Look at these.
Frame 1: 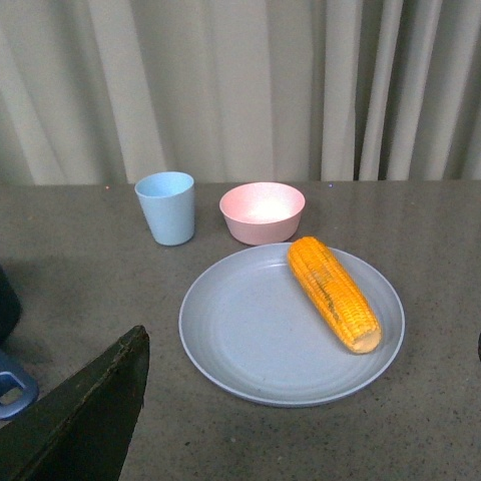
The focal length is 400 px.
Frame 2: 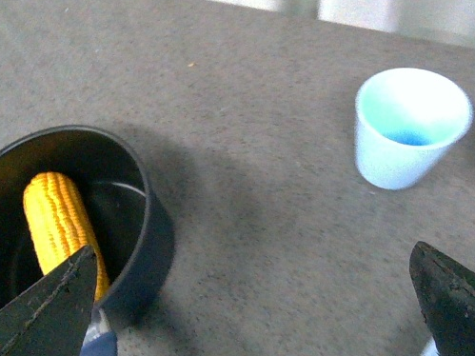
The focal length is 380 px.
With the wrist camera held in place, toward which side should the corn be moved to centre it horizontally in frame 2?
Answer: Right.
